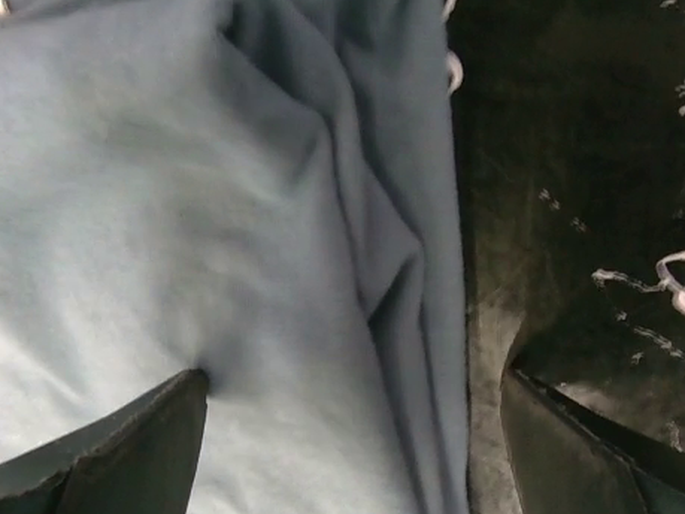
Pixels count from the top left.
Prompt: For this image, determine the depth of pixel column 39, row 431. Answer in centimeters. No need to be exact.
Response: 20 cm

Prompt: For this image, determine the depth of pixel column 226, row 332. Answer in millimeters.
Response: 145 mm

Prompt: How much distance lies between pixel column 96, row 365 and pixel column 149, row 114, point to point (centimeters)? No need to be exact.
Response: 8 cm

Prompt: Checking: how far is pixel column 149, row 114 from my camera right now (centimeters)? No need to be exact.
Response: 12 cm

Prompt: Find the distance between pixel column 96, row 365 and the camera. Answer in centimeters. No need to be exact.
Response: 17 cm

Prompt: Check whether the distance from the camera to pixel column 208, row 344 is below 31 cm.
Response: Yes

